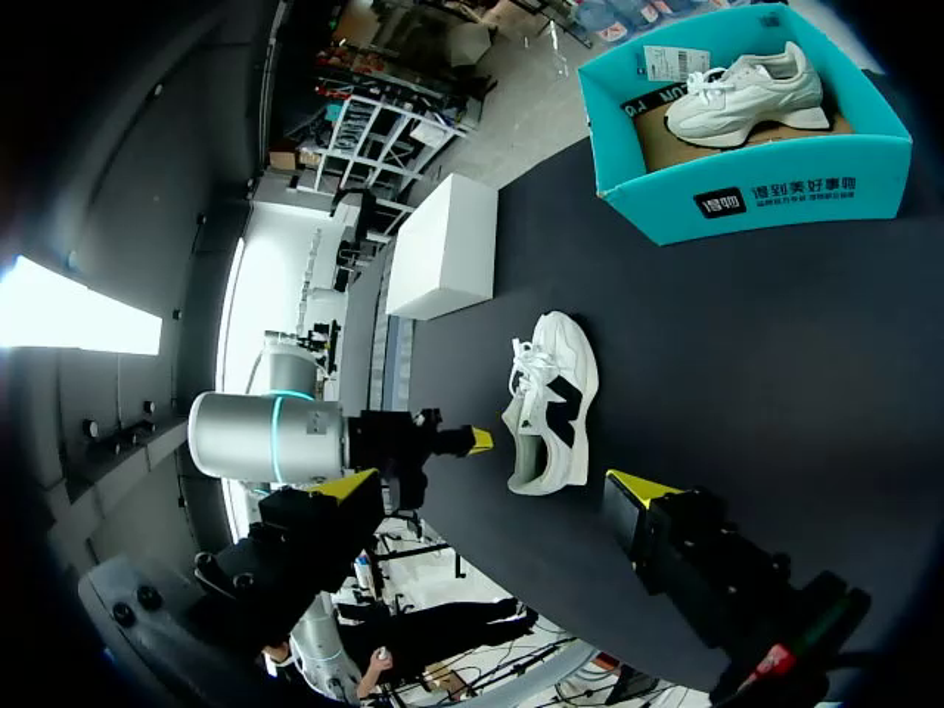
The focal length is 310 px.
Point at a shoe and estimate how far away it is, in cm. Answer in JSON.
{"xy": [552, 382], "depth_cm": 49.6}
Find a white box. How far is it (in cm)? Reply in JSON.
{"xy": [444, 257], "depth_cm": 62.7}
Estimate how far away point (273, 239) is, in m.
3.659
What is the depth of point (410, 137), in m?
3.341
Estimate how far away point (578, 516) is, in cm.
45.9
